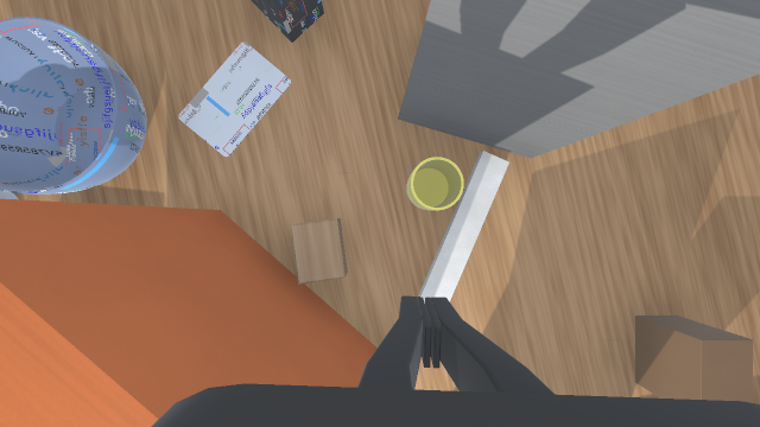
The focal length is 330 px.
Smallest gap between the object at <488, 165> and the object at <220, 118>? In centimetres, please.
Roughly 17.2 centimeters

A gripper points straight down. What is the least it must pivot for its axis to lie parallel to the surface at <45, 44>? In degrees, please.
Roughly 14°

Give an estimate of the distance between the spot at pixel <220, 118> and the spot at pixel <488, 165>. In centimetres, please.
Roughly 22.9 centimeters

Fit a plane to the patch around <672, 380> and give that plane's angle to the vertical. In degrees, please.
Roughly 0°

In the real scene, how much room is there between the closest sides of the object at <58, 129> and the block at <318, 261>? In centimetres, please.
Roughly 12.4 centimeters

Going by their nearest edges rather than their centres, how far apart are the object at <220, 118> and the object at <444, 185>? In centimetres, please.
Roughly 12.8 centimeters

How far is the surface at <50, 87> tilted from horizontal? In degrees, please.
Roughly 56°

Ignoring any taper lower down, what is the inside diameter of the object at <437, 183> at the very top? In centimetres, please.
Roughly 3.6 centimeters

